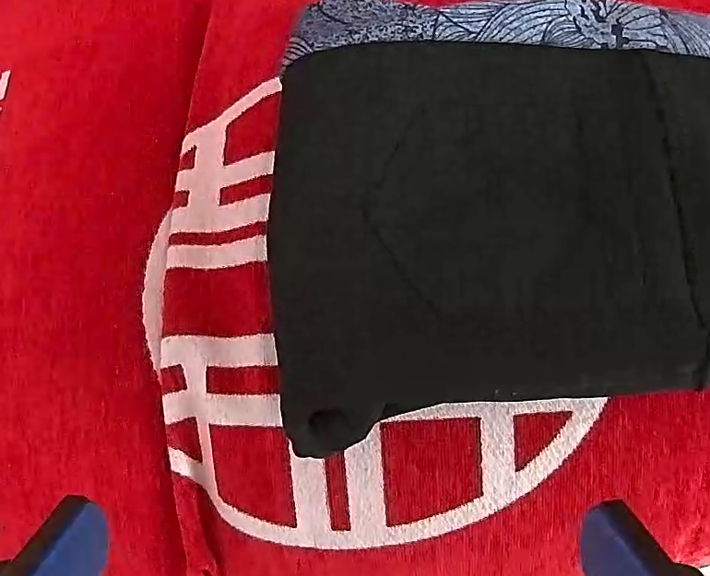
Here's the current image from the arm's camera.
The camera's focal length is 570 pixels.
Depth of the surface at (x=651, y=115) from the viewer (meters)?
The depth is 0.232 m.

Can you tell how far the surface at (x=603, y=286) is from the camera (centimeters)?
About 22.0 cm.

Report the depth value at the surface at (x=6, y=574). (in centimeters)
It's 7.2 cm away.

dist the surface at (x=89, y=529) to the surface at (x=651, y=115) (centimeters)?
Around 26.7 cm, point to point.

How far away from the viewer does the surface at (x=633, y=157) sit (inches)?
9.0 in.

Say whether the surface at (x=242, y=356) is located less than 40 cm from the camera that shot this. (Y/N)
Y

